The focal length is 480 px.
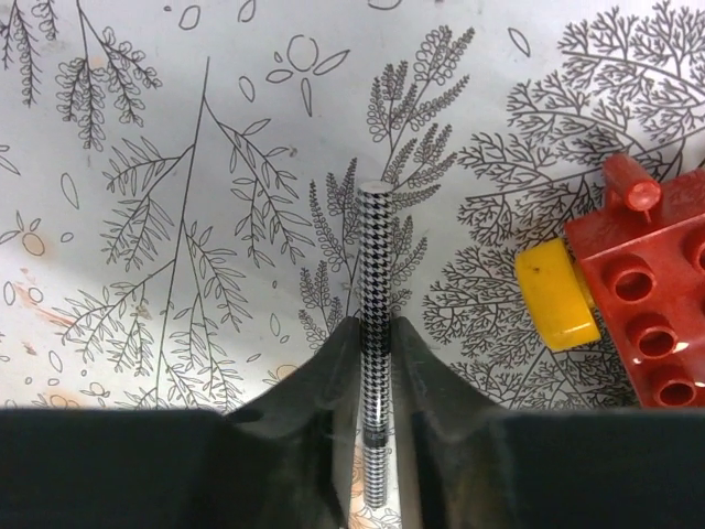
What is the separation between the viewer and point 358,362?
125 mm

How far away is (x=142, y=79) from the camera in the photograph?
130mm

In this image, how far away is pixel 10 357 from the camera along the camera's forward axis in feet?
0.65

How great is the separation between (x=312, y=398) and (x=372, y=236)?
0.06 metres

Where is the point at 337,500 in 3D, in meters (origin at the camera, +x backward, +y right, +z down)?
(-0.077, -0.002, 0.039)

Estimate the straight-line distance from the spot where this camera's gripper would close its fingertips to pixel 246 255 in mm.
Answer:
46

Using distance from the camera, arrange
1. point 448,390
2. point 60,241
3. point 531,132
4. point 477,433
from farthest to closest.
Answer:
point 60,241 → point 531,132 → point 448,390 → point 477,433

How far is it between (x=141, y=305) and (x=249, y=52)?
0.315 feet

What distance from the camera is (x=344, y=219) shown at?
0.14 metres

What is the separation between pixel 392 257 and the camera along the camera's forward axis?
139 millimetres

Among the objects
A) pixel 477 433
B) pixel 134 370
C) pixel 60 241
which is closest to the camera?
pixel 477 433

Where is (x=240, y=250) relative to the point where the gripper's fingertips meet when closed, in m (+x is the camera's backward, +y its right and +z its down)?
(0.000, -0.042, -0.024)

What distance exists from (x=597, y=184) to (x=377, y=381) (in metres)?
0.09

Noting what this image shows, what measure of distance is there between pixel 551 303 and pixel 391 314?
0.175ft

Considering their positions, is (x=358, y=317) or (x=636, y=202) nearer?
(x=636, y=202)

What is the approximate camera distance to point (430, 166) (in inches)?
4.89

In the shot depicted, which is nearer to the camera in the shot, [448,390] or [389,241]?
[448,390]

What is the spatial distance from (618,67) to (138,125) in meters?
0.12

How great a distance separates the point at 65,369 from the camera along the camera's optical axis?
19.5 cm

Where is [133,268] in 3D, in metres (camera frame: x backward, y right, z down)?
(-0.162, -0.072, 0.001)

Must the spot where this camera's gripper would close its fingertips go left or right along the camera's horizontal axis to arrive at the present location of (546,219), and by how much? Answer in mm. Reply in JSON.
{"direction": "right", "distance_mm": 44}

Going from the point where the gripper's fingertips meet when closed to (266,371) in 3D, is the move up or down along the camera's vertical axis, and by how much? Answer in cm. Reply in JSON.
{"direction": "down", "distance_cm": 1.9}

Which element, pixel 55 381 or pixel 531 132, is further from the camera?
pixel 55 381

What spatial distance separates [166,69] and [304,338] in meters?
0.09

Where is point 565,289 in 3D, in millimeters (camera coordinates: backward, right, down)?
(-107, 49, 6)

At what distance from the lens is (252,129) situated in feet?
0.43

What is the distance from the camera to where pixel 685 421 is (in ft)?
0.10
